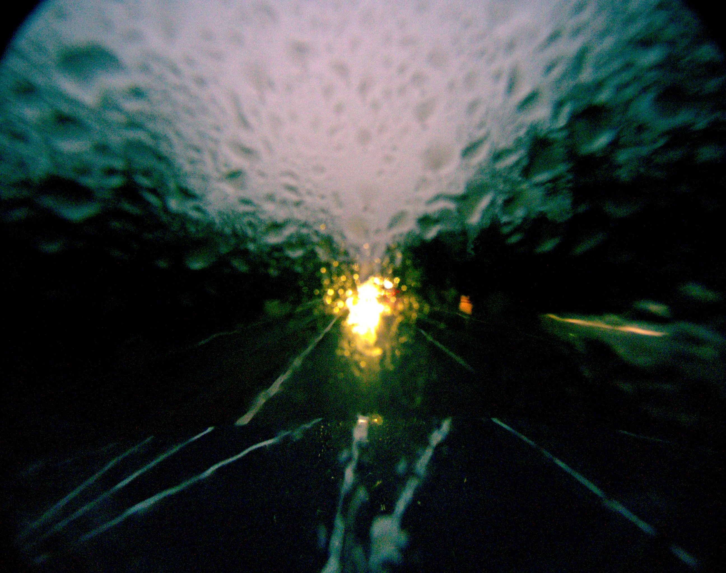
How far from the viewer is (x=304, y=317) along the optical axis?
1590cm

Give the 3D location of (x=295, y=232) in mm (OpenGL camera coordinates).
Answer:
(-15518, 12841, -57137)

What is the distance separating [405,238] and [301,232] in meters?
29.8

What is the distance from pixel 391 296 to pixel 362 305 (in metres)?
5.38

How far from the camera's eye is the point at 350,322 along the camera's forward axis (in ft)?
40.5

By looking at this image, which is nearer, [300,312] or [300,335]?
[300,335]

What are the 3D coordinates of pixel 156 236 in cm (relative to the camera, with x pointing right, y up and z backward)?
(-953, 241, -1172)

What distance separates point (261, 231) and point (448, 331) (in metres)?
66.9

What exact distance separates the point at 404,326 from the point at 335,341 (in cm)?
350

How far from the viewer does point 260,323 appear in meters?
14.0

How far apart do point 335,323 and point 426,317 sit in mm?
4638

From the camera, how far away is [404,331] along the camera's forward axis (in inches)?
362

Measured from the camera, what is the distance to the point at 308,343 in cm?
806

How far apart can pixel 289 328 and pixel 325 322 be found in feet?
6.06

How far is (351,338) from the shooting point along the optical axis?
835 centimetres

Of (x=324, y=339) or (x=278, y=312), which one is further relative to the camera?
(x=278, y=312)

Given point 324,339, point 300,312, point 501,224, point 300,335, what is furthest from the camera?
point 501,224

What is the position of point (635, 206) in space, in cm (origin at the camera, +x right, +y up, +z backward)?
(1402, 427, -1317)

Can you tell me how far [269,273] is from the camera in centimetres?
2854

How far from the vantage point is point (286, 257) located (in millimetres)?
28449

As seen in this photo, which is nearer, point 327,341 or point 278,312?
point 327,341

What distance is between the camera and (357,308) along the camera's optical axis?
20.2m

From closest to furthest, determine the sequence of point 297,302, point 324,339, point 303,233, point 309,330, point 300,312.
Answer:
1. point 324,339
2. point 309,330
3. point 300,312
4. point 297,302
5. point 303,233
